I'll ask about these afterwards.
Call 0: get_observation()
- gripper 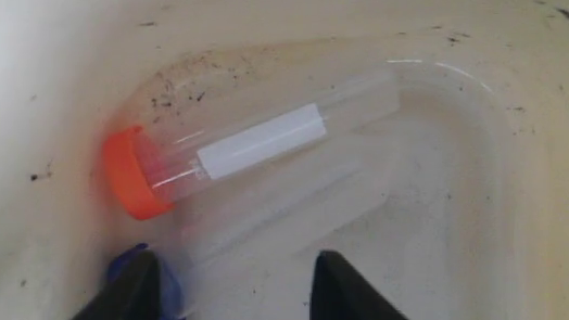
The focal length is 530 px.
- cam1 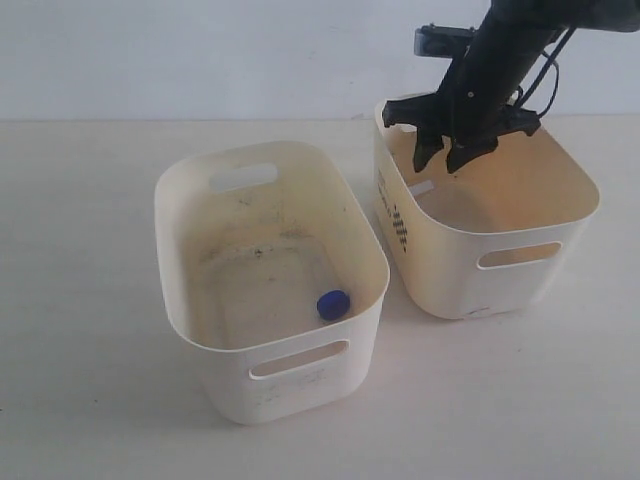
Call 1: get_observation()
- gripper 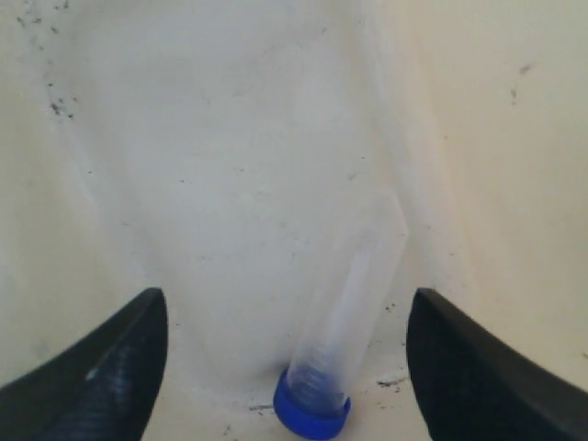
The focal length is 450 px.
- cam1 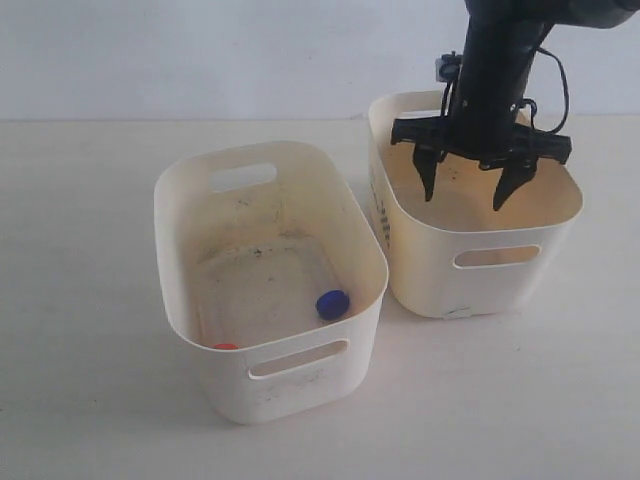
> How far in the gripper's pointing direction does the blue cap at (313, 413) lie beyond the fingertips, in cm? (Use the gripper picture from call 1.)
Roughly 5.1 centimeters
